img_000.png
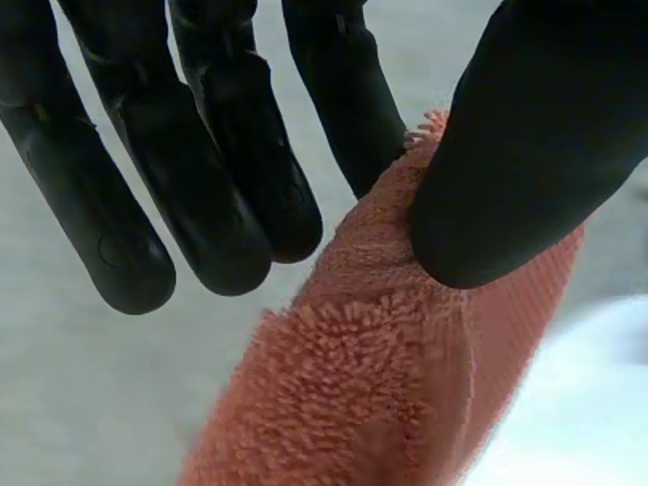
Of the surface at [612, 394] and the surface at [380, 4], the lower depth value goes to the surface at [612, 394].
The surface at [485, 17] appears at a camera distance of 89 cm.
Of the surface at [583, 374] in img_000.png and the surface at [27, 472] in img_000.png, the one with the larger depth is the surface at [583, 374] in img_000.png.
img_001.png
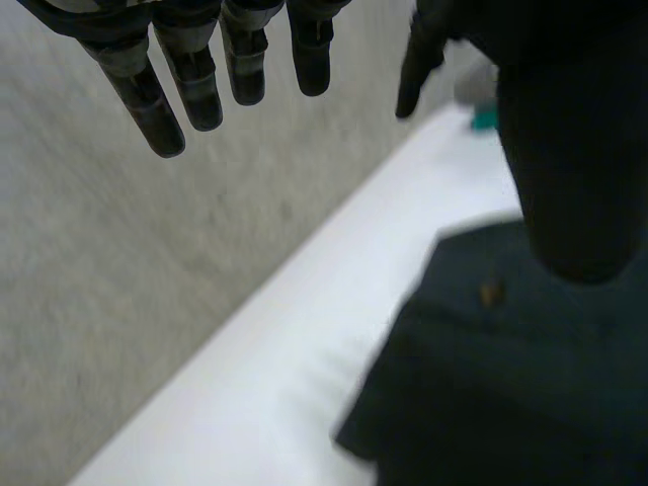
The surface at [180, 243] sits 65 cm from the camera.
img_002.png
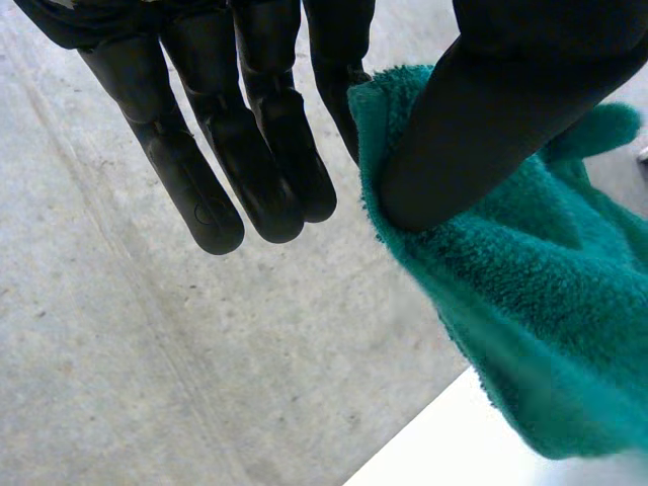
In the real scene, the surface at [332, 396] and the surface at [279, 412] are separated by 10 cm, point to point.
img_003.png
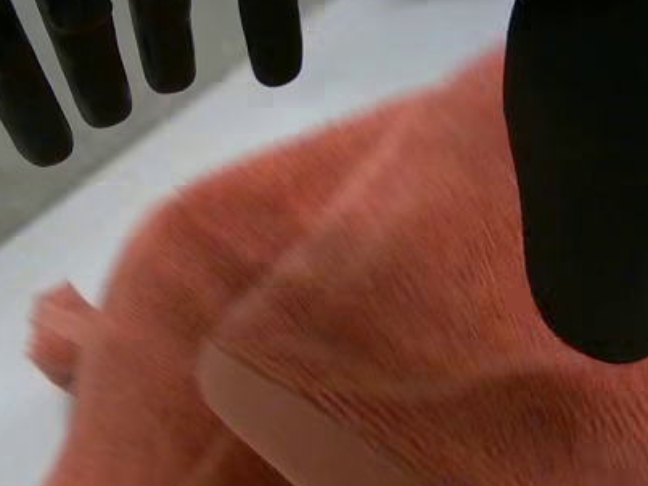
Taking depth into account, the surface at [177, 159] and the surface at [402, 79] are 21 cm apart.
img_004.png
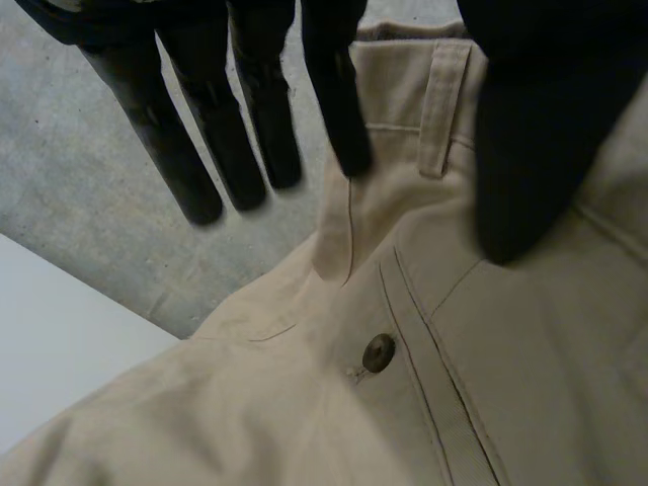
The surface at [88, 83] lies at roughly 42 cm from the camera.
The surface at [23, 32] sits 40 cm from the camera.
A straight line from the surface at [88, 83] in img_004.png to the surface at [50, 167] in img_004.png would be 10 cm long.
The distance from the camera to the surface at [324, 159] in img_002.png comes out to 87 cm.
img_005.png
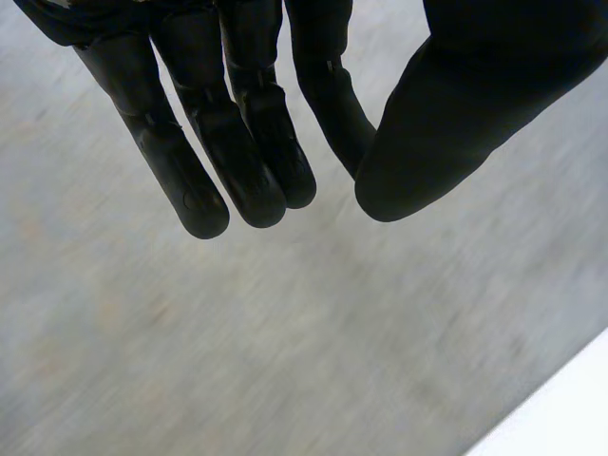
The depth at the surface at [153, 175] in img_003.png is 54 cm.
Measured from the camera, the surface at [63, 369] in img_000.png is 57 cm away.
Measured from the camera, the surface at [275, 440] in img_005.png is 50 cm away.
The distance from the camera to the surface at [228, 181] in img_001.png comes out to 68 cm.
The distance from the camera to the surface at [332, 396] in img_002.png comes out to 72 cm.
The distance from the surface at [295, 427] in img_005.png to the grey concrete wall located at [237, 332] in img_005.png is 15 cm.
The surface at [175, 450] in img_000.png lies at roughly 61 cm from the camera.
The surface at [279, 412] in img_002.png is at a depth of 68 cm.
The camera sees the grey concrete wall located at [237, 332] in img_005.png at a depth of 53 cm.
